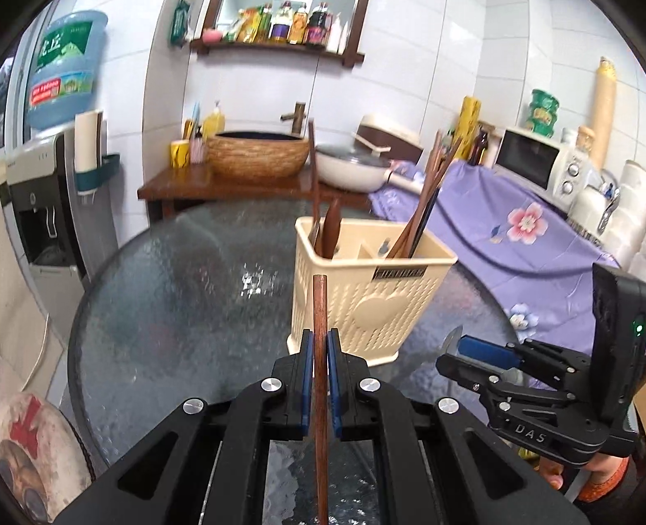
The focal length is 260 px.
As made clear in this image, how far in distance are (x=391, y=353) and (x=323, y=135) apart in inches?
42.73

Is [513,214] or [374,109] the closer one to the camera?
[513,214]

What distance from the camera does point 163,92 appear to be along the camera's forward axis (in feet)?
2.115

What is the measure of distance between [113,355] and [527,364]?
426mm

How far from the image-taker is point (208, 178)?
77.7 cm

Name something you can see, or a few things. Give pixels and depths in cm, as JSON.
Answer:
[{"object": "single reddish-brown wooden chopstick", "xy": [320, 307], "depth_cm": 11.8}]

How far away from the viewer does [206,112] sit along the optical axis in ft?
3.023

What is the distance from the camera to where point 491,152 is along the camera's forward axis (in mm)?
900

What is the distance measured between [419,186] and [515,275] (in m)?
0.434

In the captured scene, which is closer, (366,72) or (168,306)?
(168,306)

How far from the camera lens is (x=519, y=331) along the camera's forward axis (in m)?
0.562

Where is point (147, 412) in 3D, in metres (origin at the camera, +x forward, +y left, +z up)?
(0.176, 0.178, -0.149)

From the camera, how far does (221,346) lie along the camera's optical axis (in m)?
0.272

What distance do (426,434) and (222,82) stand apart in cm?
126.8

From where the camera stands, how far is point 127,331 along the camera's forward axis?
0.811ft

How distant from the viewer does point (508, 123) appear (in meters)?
0.847

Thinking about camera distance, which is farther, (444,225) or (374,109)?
(374,109)

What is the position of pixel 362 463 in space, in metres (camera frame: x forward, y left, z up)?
(0.182, -0.037, -0.190)
